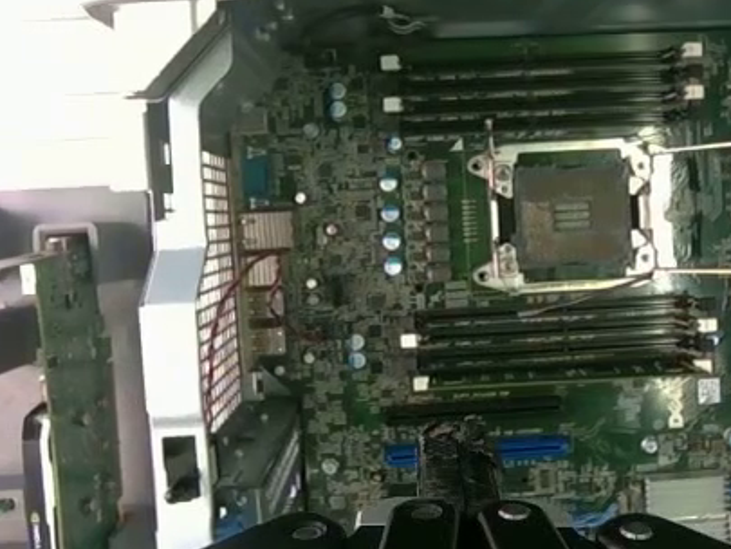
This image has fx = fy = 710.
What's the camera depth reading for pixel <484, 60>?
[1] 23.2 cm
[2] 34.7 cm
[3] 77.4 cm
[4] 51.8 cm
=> 2
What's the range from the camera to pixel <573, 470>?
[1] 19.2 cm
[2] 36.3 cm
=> 2
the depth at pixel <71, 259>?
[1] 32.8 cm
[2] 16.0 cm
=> 1
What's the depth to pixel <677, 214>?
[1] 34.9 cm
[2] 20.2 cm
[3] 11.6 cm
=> 1
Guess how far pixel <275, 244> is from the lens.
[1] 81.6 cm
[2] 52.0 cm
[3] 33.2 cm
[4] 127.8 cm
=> 3
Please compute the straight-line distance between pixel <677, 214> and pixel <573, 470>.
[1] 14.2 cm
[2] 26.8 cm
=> 1
